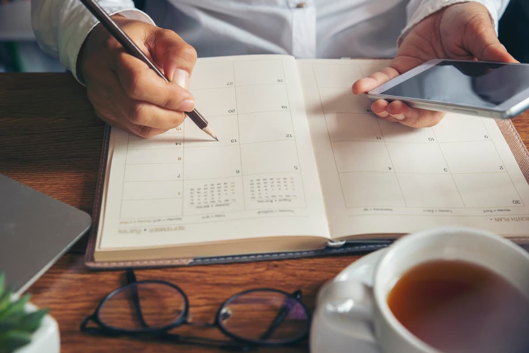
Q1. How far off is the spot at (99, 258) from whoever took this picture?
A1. about 17.2 inches

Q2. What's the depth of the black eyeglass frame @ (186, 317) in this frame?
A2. about 16.3 inches

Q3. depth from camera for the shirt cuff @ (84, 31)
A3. about 21.4 inches

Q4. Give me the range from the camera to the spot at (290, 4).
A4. about 25.4 inches

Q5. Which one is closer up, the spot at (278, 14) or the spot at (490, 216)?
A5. the spot at (490, 216)

